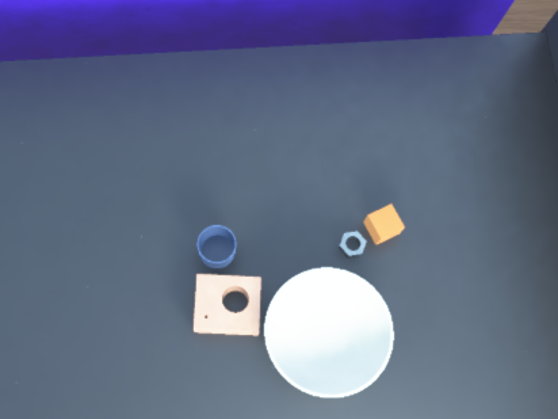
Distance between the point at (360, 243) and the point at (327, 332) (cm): 13.0 centimeters
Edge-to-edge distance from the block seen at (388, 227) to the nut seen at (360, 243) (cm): 1.4 centimeters
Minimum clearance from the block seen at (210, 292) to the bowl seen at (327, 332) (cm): 1.2 centimeters
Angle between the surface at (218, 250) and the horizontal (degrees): 0°
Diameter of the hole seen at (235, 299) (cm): 3.6 centimeters
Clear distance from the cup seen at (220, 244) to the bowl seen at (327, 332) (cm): 7.8 centimeters
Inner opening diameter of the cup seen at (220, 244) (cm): 4.9 centimeters
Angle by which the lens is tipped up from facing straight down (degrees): 16°
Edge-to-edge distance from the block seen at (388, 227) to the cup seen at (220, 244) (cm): 18.4 centimeters
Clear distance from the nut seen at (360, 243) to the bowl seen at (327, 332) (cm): 4.4 centimeters
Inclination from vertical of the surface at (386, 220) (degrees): 90°
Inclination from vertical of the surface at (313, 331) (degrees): 90°
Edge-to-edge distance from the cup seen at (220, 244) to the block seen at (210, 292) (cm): 1.4 centimeters
